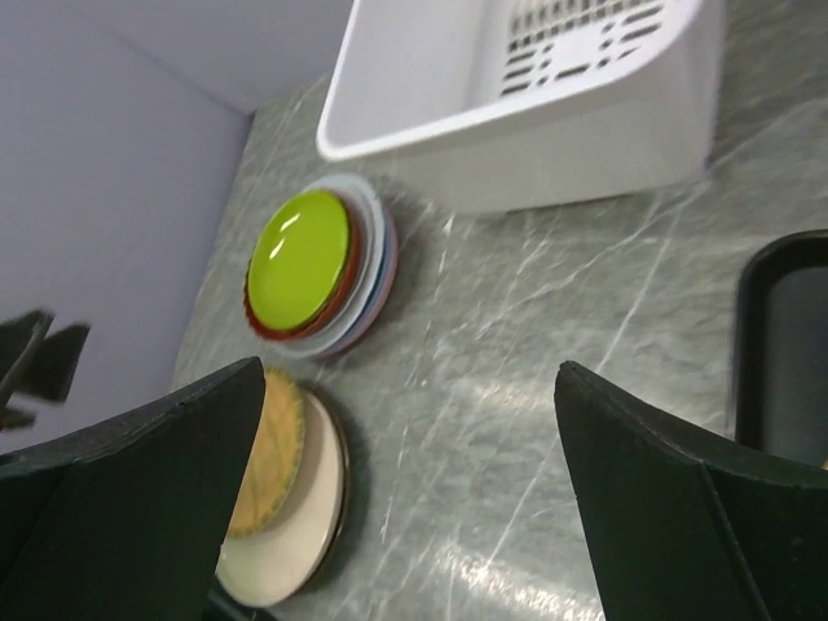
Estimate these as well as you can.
Prompt: would sliding the gripper to the right take it further from the woven tan plate at (268, 479)?
[A] No
[B] Yes
Response: [B] Yes

Prompt: If the camera stays put, does the cream plate at (265, 566) need to go right or left to end up horizontally centred?
[A] right
[B] left
Response: [A] right

Prompt: Would the fingertips undershoot the woven tan plate at (268, 479) if the gripper advanced 270 mm?
[A] No
[B] Yes
Response: [A] No

